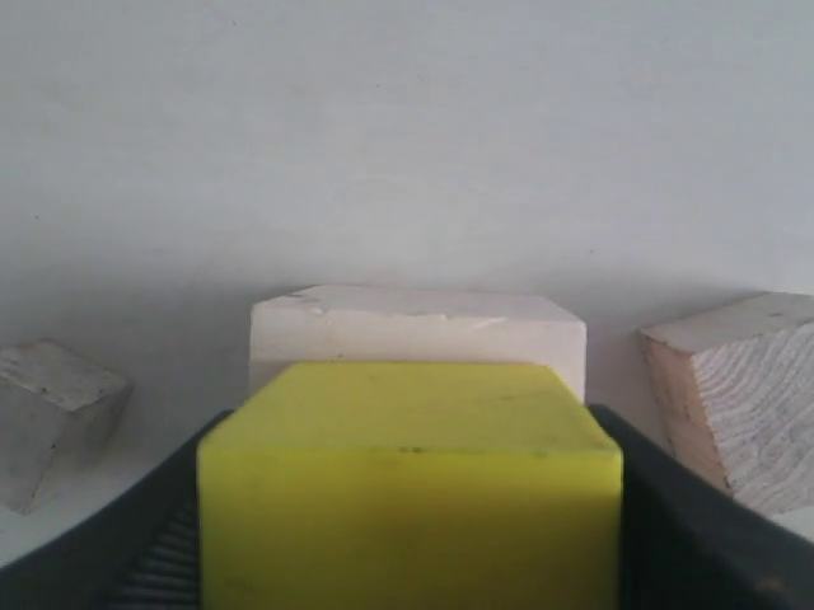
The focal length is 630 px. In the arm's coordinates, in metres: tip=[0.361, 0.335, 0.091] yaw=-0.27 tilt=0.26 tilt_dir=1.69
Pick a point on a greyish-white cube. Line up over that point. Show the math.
Greyish-white cube: pixel (60, 400)
Going straight down, the gripper lands at: (412, 456)
Offset right in the picture ≈ -0.120 m
Offset up in the picture ≈ -0.019 m (measured parallel to the ground, though from here the point appears above the landing spot)
Picture right, in the arm's axes = (cos(yaw), sin(yaw)) = (cos(-0.27), sin(-0.27)) = (0.964, -0.267)
Picture up, in the arm's axes = (-sin(yaw), cos(yaw)) = (0.267, 0.964)
Move = offset right × picture right + offset up × picture up = -0.120 × (0.964, -0.267) + (-0.019) × (0.267, 0.964) = (-0.121, 0.014) m
Target = tip + move = (0.361, 0.335) + (-0.121, 0.014) = (0.240, 0.349) m
Distance to move = √((-0.121)² + 0.014²) = 0.122 m
Lined up already (within 0.02 m)? 0.122 ≥ 0.02, so no
